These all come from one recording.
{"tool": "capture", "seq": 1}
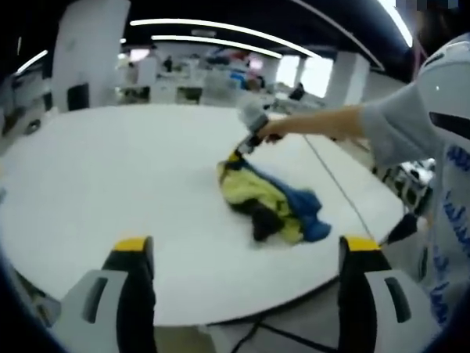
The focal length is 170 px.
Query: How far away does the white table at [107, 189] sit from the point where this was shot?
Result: About 335 millimeters from the camera.
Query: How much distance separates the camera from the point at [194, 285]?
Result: 222 millimeters, roughly.
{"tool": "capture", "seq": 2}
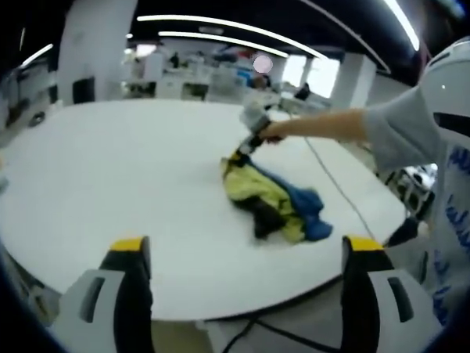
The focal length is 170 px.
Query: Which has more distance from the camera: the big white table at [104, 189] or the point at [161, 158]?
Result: The point at [161, 158], by depth.
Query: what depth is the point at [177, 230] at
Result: It's about 296 millimeters away.
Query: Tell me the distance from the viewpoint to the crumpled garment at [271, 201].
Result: Its depth is about 322 millimeters.
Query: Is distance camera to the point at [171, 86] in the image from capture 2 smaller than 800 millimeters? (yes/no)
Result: No.
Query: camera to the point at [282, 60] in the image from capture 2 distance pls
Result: Maybe 5643 millimeters.
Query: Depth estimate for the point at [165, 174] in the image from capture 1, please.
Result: 433 millimeters, roughly.
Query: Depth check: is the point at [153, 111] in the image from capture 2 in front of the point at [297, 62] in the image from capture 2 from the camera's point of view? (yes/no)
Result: Yes.
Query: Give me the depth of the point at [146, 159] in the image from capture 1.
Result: 471 millimeters or so.
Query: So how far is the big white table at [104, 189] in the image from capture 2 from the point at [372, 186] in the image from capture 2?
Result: Best guess: 1003 millimeters.
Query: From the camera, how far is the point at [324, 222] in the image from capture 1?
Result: It's about 383 millimeters away.
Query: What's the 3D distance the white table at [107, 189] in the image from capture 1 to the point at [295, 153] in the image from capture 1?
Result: That's roughly 719 millimeters.
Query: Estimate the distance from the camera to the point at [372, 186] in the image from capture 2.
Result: I'd say 583 millimeters.
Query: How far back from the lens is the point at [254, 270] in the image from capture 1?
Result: The camera is 262 millimeters from the point at [254, 270] in the image from capture 1.
